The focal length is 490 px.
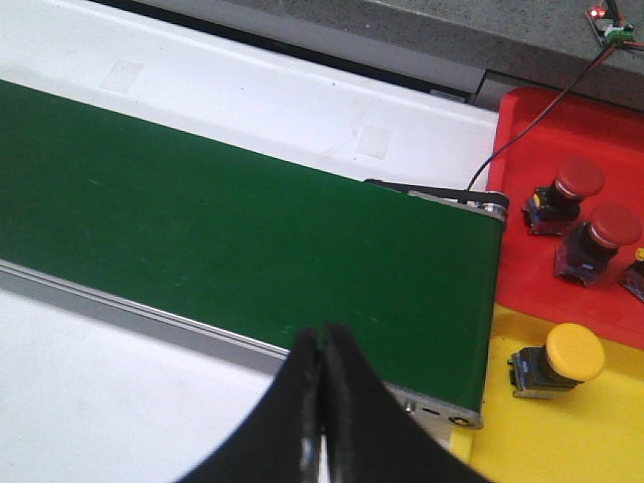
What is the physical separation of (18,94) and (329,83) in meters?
0.295

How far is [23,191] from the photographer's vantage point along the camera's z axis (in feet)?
1.202

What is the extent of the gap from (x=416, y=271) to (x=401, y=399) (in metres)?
0.088

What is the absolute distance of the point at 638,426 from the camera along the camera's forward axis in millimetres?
372

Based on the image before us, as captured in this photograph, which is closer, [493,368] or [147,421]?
[147,421]

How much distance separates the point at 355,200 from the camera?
37.9 cm

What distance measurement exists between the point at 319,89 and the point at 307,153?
0.092m

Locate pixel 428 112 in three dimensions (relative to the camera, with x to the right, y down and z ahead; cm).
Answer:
(11.7, -12.6, 53.2)

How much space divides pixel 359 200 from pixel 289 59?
0.838ft

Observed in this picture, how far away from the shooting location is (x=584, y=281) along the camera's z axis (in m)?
0.419

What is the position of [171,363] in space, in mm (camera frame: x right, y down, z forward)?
(-112, 102, 379)

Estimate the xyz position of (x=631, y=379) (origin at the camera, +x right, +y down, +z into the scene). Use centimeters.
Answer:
(24.4, 11.7, 39.0)

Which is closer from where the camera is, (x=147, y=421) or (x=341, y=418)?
(x=341, y=418)

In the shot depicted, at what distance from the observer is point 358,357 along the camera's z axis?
95mm

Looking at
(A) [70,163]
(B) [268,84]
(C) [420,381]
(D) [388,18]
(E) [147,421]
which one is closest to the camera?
(C) [420,381]

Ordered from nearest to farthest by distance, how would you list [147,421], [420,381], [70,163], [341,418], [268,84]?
[341,418] < [420,381] < [147,421] < [70,163] < [268,84]

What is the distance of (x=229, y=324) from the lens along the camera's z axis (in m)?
0.325

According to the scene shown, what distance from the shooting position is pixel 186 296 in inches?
13.09

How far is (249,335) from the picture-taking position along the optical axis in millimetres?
322

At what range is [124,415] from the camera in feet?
1.176

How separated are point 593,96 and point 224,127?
36.0 centimetres

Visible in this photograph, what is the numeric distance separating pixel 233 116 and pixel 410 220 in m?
0.235

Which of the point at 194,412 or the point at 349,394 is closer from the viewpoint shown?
the point at 349,394
